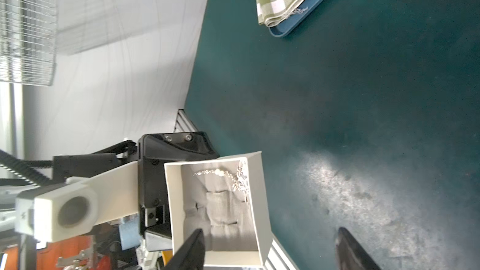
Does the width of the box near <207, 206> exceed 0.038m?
Yep.
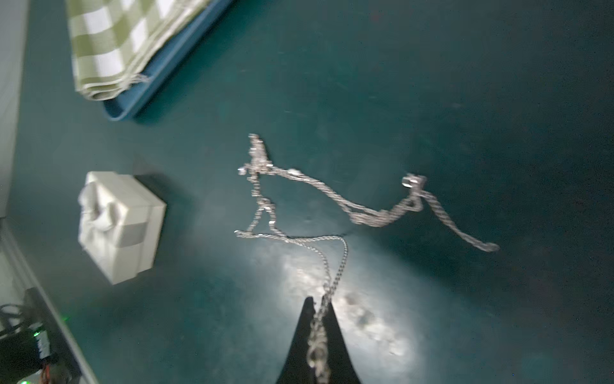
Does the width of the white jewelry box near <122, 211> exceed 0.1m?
Nope.
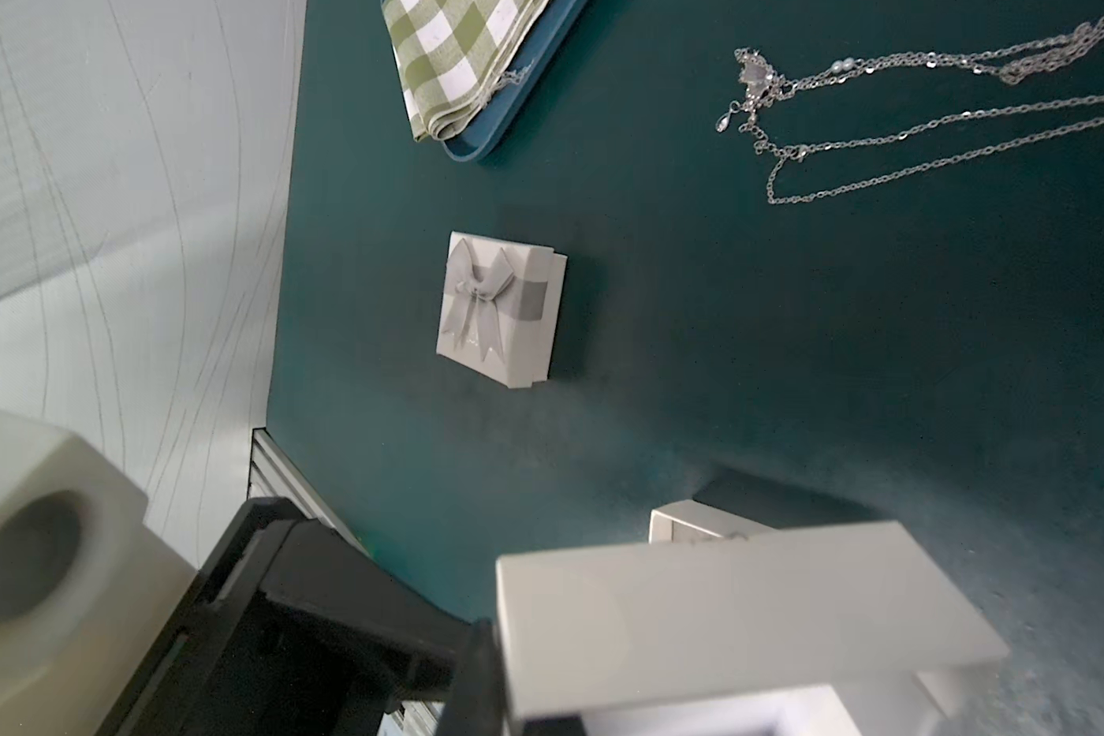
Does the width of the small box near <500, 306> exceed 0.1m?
Nope.
